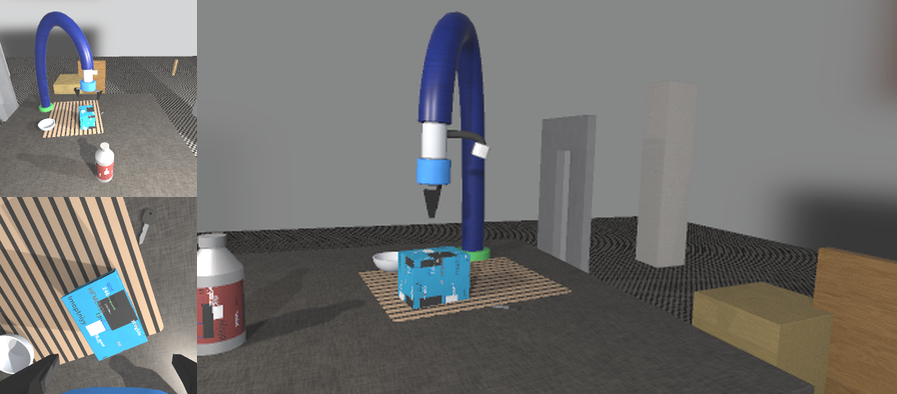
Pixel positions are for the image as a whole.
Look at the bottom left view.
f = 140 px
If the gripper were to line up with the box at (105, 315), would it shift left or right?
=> left
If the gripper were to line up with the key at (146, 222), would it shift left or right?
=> right
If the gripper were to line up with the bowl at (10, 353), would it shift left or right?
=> left
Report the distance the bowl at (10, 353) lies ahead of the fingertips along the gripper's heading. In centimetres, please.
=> 16 centimetres
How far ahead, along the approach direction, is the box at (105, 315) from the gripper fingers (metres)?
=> 0.08 metres
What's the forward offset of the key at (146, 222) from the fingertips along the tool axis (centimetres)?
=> 16 centimetres
